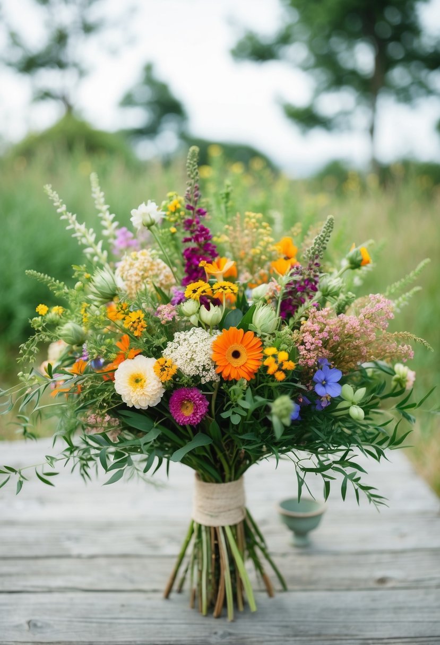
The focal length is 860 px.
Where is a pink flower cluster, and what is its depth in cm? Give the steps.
Location: (351, 336)
Edges: (298, 342), (407, 345)
Size in the image = √((407 − 298)² + (345 − 342)²) = 109 px
Real size ≈ 9.6 cm
Depth = focal length × real size / size in the image = 860 × 9.6 / 109 = 75.7 cm
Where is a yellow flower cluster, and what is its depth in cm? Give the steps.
Location: (251, 244)
Edges: (244, 214), (259, 282)
Size in the image = √((259 − 244)² + (282 − 214)²) = 70 px
Real size ≈ 7.0 cm
Depth = focal length × real size / size in the image = 860 × 7.0 / 70 = 86.0 cm
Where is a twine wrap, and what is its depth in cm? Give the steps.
Location: (218, 503)
Edges: (193, 504), (244, 502)
Size in the image = √((244 − 193)² + (504 − 502)²) = 51 px
Real size ≈ 5.0 cm
Depth = focal length × real size / size in the image = 860 × 5.0 / 51 = 84.3 cm
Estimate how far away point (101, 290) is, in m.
0.78
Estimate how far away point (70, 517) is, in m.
1.06
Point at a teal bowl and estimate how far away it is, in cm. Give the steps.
Location: (301, 517)
Edges: (301, 497), (302, 546)
Size in the image = √((302 − 301)² + (546 − 497)²) = 49 px
Real size ≈ 5.5 cm
Depth = focal length × real size / size in the image = 860 × 5.5 / 49 = 96.5 cm
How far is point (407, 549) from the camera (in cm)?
98.9
